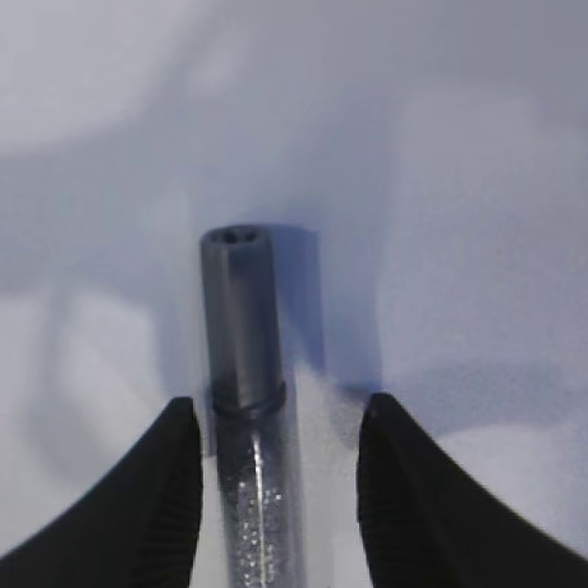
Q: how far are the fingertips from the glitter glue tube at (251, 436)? 1.5cm
